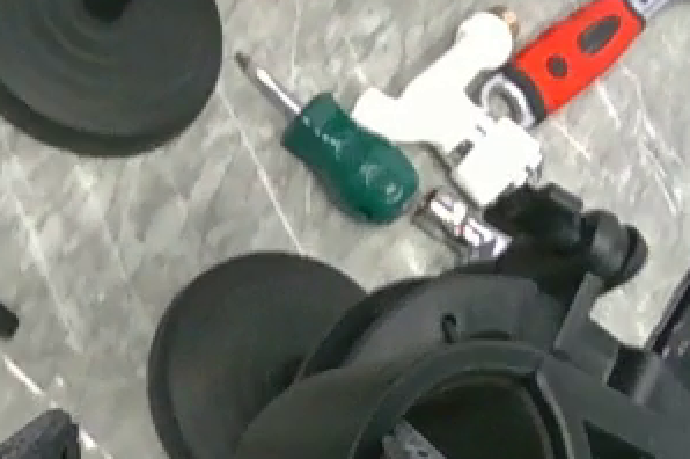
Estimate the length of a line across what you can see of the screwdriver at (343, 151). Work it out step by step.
Actual size ≈ 9.6 cm
Edge pixels: (248, 56), (402, 210)
Size in pixels = √((402 − 248)² + (210 − 56)²) = 218 px
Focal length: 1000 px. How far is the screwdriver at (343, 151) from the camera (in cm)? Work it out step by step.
Depth = focal length × actual size / size in pixels = 1000 × 9.6 / 218 = 44.0 cm
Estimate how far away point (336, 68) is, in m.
0.455
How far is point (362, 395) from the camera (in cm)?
15.7
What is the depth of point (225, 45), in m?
0.432
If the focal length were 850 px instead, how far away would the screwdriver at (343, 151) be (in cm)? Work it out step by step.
Depth = focal length × actual size / size in pixels = 850 × 9.6 / 218 = 37.4 cm
